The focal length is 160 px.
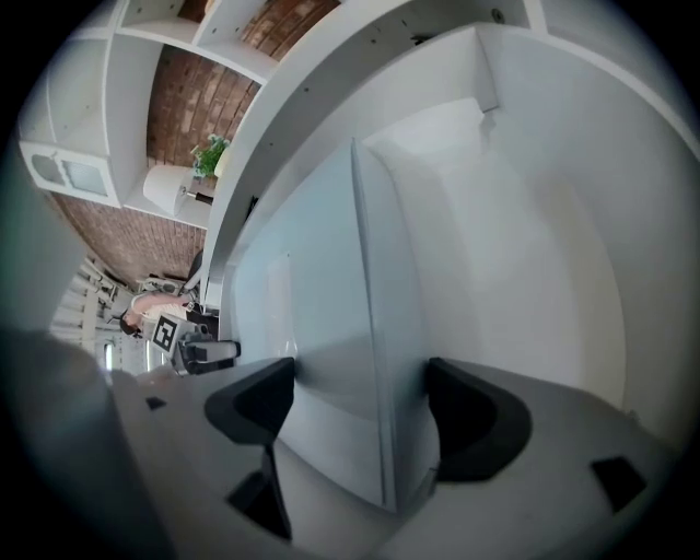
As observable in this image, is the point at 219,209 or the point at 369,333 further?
the point at 219,209

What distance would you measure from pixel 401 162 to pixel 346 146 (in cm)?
4.9

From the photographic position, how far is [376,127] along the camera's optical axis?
0.102 metres

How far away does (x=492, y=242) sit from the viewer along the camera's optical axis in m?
0.074

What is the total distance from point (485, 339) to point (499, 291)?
27mm

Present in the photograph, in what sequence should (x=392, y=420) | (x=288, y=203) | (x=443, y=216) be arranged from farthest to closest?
(x=288, y=203), (x=443, y=216), (x=392, y=420)

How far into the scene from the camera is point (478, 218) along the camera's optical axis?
8.0cm

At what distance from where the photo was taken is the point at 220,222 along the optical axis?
0.471ft

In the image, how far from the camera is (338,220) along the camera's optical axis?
0.266 ft

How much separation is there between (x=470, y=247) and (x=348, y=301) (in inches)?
2.93

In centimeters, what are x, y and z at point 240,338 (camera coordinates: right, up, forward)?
(-18.3, -9.2, 21.6)

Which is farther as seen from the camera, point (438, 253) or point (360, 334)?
point (438, 253)

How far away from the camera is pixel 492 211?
0.247 feet

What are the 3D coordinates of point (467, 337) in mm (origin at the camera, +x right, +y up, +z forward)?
(62, -33, 81)

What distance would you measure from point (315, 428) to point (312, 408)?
0.014 metres

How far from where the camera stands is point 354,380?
6.6cm

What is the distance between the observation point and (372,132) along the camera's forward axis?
10.4 cm

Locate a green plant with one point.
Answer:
(209,153)
